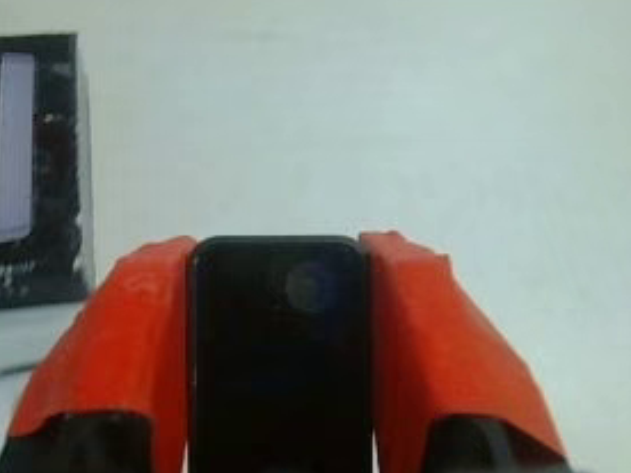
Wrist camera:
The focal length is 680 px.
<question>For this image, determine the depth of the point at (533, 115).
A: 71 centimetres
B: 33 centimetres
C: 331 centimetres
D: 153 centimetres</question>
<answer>B</answer>
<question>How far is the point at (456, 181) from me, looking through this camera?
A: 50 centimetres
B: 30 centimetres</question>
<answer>B</answer>
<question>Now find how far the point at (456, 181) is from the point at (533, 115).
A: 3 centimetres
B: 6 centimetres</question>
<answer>B</answer>
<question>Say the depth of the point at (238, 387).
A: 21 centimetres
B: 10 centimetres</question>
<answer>B</answer>
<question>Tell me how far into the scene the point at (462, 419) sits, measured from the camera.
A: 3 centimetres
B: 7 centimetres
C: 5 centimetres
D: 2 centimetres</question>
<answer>B</answer>
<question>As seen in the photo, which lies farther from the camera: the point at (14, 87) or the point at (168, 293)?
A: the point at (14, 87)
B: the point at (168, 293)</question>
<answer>A</answer>
